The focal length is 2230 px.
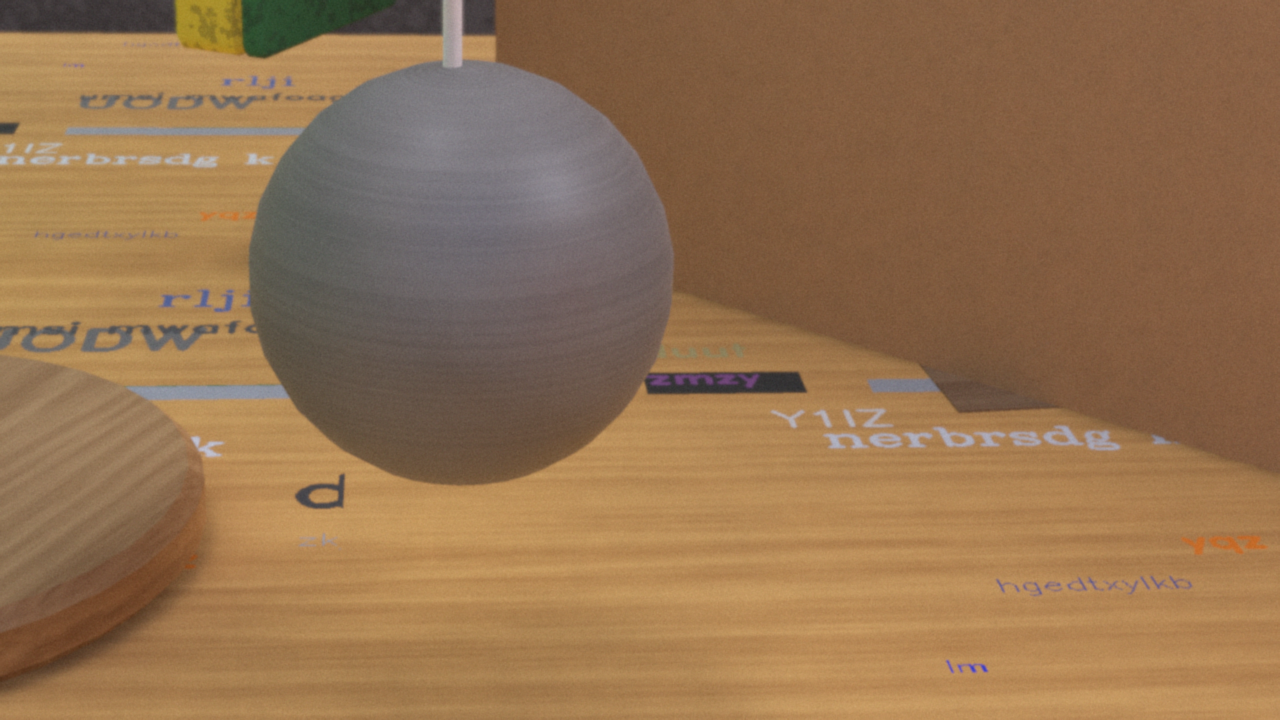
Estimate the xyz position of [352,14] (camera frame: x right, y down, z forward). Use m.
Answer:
(-0.074, -0.089, 0.576)

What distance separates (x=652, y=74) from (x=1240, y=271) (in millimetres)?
159

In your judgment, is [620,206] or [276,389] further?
[276,389]

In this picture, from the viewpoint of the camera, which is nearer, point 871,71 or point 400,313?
point 400,313

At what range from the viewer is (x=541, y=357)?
1.064ft

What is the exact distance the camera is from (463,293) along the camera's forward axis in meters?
0.319

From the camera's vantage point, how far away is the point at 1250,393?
1.549 feet

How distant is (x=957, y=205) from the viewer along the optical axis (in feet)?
1.659

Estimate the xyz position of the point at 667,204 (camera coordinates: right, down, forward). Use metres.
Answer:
(0.007, -0.039, 0.560)

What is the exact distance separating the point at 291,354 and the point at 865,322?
225mm

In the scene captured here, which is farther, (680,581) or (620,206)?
(680,581)

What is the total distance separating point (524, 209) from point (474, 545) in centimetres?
12.5

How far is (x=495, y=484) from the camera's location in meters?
0.457

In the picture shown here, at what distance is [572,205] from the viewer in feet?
1.065

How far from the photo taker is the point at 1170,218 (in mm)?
473

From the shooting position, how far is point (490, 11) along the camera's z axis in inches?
156.79

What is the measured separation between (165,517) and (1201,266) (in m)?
0.221
